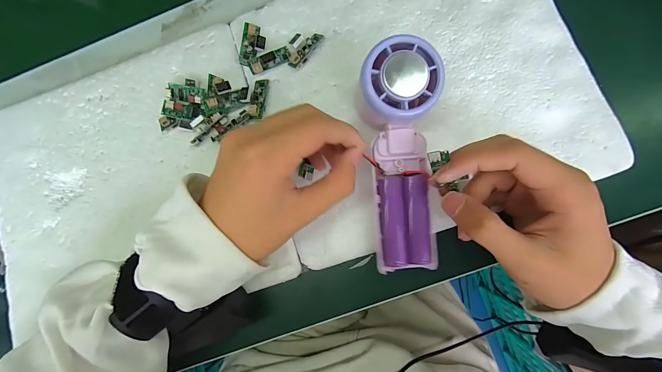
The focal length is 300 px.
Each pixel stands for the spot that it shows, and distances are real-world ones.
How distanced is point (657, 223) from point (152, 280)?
45.1cm

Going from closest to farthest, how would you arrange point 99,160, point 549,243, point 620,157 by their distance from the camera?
1. point 549,243
2. point 620,157
3. point 99,160

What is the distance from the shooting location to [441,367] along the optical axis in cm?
34.0

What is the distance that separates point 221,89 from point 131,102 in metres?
0.10

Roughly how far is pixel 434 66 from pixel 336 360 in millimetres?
302

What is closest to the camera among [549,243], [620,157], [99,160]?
[549,243]

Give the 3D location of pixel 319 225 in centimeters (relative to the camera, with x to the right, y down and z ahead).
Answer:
(-1.0, 3.4, 25.1)

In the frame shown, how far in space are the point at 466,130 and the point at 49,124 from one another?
39.3 cm

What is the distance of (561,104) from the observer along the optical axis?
9.34 inches

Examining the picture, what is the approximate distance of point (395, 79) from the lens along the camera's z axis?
198 millimetres

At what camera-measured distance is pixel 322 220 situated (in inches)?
9.87

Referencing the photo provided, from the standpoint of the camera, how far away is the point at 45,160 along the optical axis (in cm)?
29.3

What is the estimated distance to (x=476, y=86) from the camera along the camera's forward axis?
248mm

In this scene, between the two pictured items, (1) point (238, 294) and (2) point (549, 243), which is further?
(1) point (238, 294)

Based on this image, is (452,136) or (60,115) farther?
(60,115)

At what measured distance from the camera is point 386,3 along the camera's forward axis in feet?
0.88

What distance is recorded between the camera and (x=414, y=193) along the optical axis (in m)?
0.23

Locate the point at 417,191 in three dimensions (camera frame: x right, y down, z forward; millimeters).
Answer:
(66, 4, 225)

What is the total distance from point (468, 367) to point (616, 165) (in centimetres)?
27.2

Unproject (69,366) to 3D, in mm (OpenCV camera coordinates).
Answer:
(-155, 107, 177)

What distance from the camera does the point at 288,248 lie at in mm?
247

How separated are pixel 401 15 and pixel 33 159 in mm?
380
